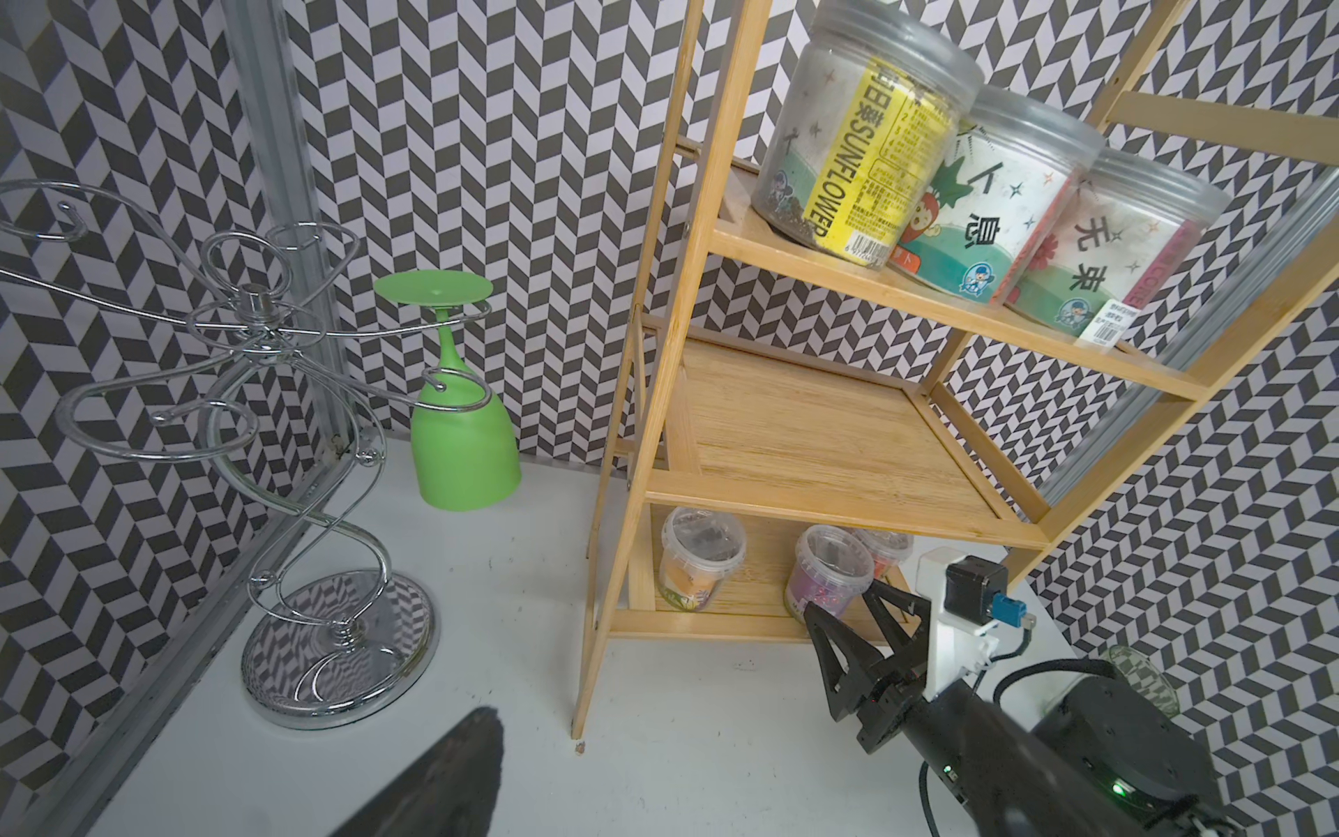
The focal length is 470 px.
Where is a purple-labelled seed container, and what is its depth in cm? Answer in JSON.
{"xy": [834, 562], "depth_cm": 43.2}
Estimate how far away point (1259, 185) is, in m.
0.59
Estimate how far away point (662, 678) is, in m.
0.53
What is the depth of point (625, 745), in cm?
46.8
